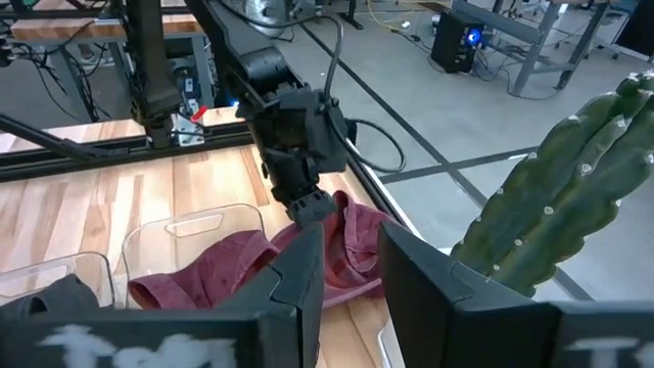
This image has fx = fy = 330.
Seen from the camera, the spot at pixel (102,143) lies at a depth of 69.7 cm.
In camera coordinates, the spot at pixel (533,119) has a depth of 281.2 cm.
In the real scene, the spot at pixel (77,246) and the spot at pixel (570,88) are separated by 418.0 cm, point to point.
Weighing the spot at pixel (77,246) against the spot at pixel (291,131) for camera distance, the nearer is the spot at pixel (291,131).
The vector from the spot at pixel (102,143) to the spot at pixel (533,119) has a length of 312.4 cm.
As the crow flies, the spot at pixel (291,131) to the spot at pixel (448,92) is 311.6 cm.
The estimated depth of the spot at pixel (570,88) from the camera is 334.4 cm.
